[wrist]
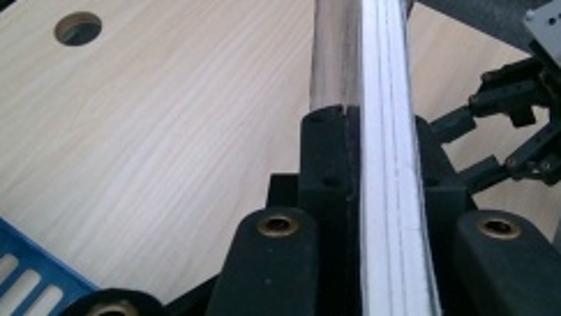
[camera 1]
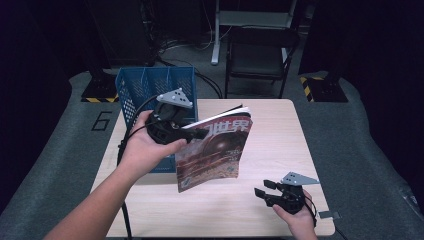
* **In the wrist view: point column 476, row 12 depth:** 131.4 cm
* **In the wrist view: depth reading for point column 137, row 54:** 53.1 cm
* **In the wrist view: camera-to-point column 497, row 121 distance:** 49.1 cm
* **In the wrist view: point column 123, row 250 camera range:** 43.4 cm
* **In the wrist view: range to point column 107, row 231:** 44.2 cm
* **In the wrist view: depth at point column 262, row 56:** 52.9 cm
